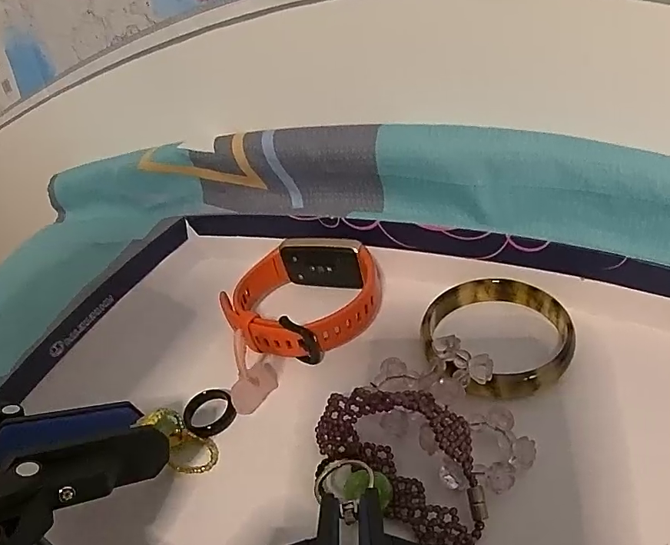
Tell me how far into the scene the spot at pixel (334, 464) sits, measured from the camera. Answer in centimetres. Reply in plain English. The distance between the lens and the spot at pixel (334, 464) is 14.2 centimetres.
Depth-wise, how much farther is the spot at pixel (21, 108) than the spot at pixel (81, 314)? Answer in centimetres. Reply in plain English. Behind the spot at pixel (81, 314), at a greater camera distance, sits the spot at pixel (21, 108), by 27.1 centimetres.
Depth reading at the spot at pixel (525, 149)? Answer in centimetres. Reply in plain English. Seen from the camera, the spot at pixel (525, 149) lies at a depth of 25.0 centimetres.
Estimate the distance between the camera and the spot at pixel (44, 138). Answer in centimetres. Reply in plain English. The z-distance from the camera to the spot at pixel (44, 138) is 50.3 centimetres.
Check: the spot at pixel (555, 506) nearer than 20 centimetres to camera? Yes.
